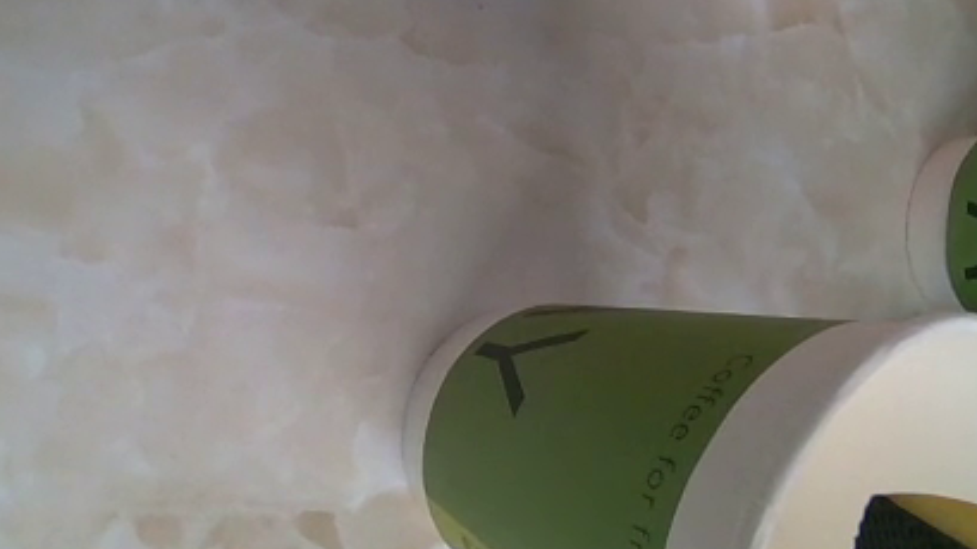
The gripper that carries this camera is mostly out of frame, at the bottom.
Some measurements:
1. remaining TCP advance to the cup at (658,480)?
38 mm
2. How far sideways must you move the gripper to be aligned with the cup at (658,480)?
40 mm to the right
